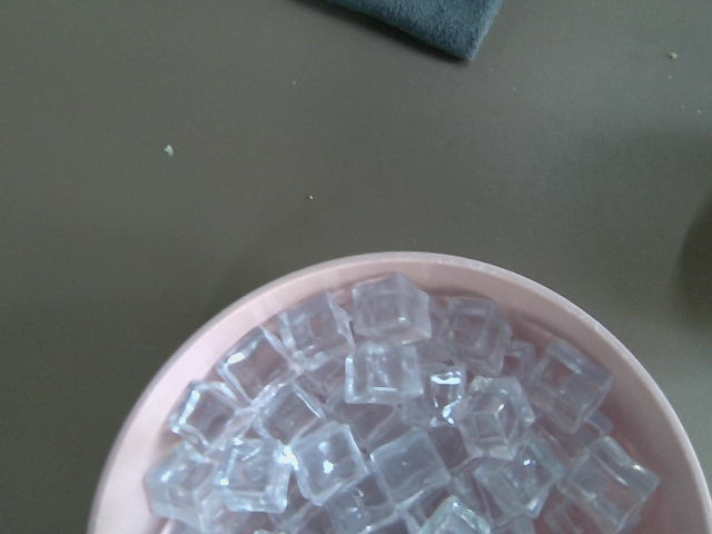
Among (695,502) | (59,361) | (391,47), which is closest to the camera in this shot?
(695,502)

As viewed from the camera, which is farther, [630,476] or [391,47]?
[391,47]

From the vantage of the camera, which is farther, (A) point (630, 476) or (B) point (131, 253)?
(B) point (131, 253)

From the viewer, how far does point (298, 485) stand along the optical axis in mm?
200

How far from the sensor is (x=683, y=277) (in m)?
0.27

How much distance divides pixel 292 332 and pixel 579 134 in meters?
0.20

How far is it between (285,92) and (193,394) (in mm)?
179

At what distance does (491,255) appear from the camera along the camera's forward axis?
0.28 meters

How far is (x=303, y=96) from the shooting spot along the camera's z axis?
0.957 feet

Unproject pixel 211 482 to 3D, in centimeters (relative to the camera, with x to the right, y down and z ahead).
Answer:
(-5.4, 8.0, 19.0)

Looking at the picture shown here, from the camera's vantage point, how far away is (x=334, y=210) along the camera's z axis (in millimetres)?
281

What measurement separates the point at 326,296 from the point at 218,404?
0.193ft

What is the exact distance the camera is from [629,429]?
0.625ft

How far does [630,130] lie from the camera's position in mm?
286

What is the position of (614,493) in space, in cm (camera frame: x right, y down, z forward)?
(9.4, 8.4, 18.8)

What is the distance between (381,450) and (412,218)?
126 millimetres

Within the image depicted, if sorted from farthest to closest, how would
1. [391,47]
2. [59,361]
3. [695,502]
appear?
[391,47], [59,361], [695,502]

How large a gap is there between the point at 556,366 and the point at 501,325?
0.03 metres

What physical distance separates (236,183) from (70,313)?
4.42 inches

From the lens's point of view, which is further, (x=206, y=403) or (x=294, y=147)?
(x=294, y=147)

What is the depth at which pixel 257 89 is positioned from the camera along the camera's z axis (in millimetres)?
293

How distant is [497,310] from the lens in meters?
0.20

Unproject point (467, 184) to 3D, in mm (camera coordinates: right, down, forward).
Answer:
(61, -45, 283)
